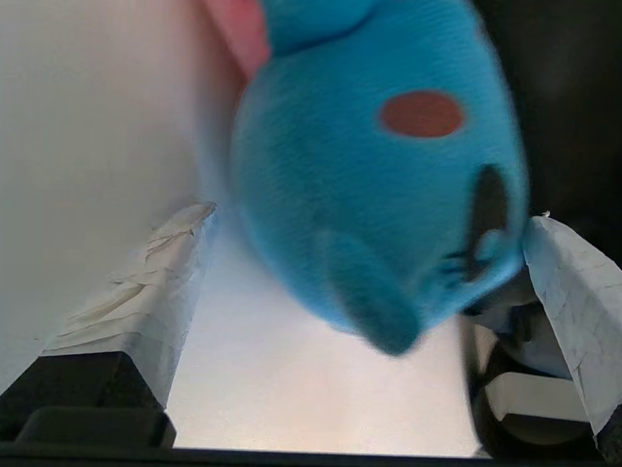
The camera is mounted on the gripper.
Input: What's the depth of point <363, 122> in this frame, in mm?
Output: approx. 114 mm
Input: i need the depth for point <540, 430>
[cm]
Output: approx. 29.6 cm
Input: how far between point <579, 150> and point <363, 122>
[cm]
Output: approx. 19.9 cm
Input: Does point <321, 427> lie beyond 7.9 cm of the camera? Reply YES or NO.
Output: YES
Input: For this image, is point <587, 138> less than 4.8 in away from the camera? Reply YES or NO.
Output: NO
